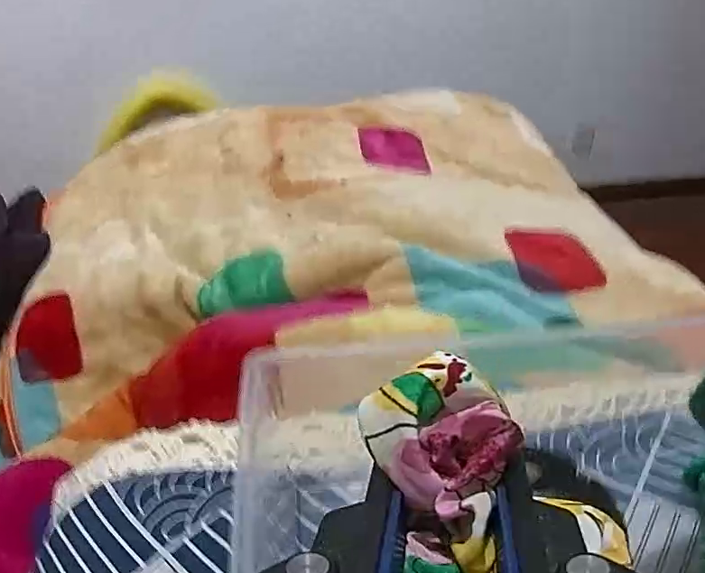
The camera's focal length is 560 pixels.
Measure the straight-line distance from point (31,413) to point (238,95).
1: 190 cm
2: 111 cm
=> 2: 111 cm
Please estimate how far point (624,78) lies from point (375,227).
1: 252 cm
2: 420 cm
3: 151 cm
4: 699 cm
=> 3: 151 cm
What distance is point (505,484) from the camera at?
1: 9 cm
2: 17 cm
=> 1: 9 cm
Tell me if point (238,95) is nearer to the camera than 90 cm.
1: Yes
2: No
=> 2: No
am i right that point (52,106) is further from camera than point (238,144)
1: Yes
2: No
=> 1: Yes
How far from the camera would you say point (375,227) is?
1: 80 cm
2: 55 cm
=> 2: 55 cm
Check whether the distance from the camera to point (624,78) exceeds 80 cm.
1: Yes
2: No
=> 1: Yes
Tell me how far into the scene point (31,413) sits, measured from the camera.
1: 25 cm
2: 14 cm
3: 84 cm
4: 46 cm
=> 4: 46 cm
